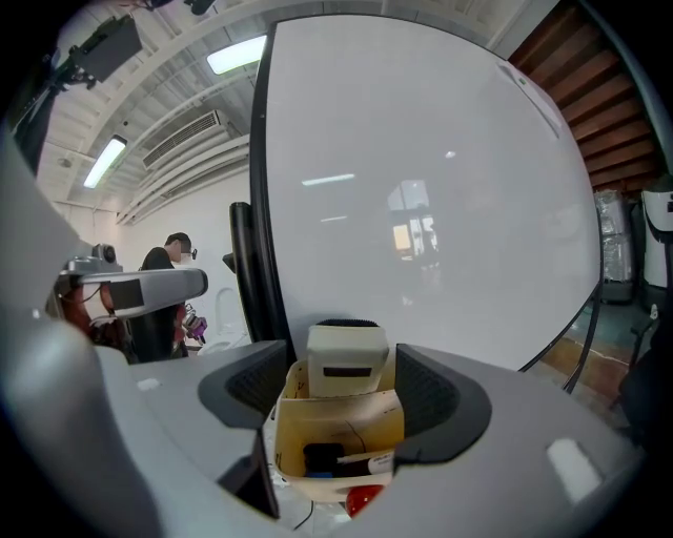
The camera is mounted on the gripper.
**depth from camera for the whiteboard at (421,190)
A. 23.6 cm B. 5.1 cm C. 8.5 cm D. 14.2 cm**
D

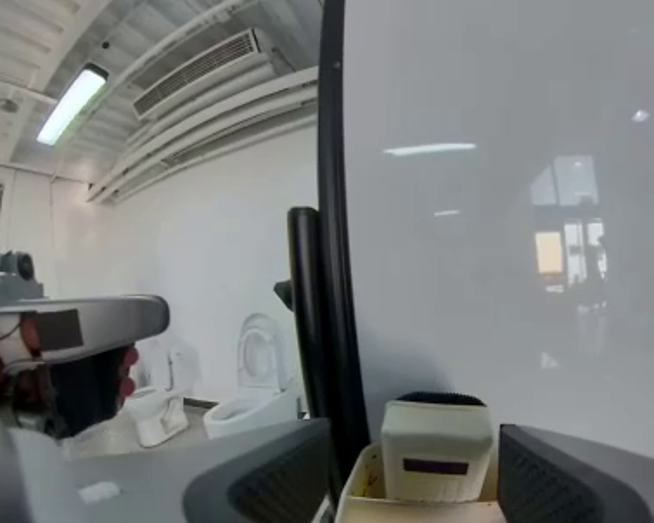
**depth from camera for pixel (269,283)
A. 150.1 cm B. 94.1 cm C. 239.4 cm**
C

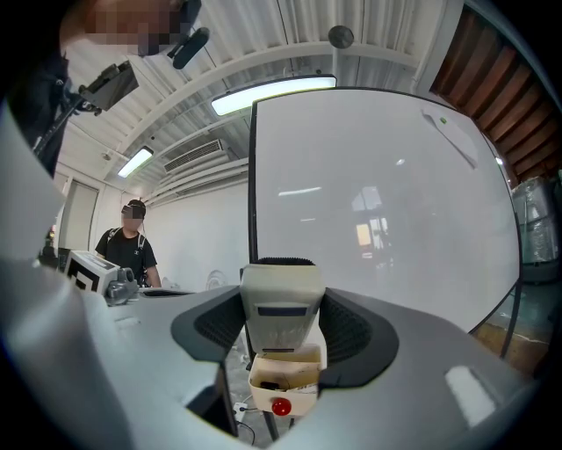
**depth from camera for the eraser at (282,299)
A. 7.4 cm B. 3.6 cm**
A

